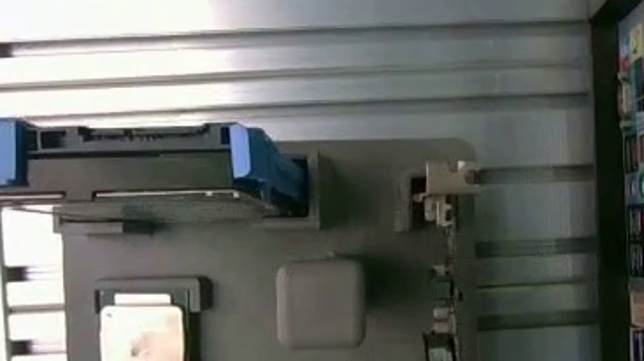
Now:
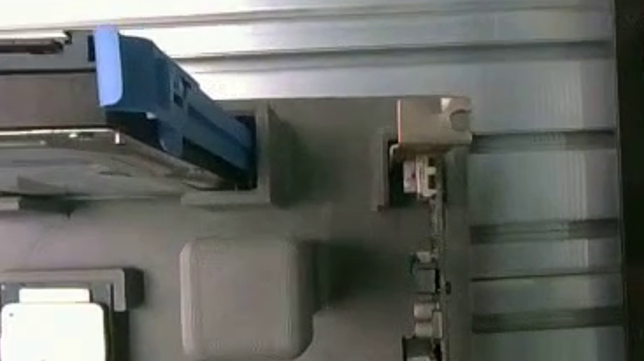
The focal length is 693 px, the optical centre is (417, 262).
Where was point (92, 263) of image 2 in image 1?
[172, 273]
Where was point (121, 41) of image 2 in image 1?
[249, 133]
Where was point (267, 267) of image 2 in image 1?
[338, 283]
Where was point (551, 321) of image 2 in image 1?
[542, 321]
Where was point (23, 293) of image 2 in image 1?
[118, 297]
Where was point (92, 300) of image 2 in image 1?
[172, 303]
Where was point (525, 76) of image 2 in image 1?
[521, 121]
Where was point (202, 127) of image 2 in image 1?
[280, 176]
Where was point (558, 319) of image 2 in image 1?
[547, 319]
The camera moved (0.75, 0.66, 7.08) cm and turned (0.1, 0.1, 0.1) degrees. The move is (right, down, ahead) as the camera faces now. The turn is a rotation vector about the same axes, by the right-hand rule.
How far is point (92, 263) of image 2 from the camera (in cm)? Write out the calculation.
In image 1: (172, 273)
Lens distortion: small
Without the rotation = (172, 273) rotated by (-0.1, -0.1, -0.1) degrees = (171, 275)
Disparity in x = 171 − 92 = 79 px
Pixels from centre = 171 − 417 = -246 px
Depth = (focal length × move right − pixels from centre × move ahead) ÷ disparity = (693 × 0.75 − (-246) × 7.08) ÷ 79 = (519.75 − (-1741.68)) ÷ 79 = 2261.43 ÷ 79 = 28.6 cm
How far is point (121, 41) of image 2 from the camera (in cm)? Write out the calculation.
In image 1: (249, 133)
Lens distortion: small
Without the rotation = (249, 133) rotated by (-0.1, -0.1, -0.1) degrees = (248, 134)
Disparity in x = 248 − 121 = 127 px
Pixels from centre = 248 − 417 = -169 px
Depth = (focal length × move right − pixels from centre × move ahead) ÷ disparity = (693 × 0.75 − (-169) × 7.08) ÷ 127 = (519.75 − (-1196.52)) ÷ 127 = 1716.27 ÷ 127 = 13.5 cm
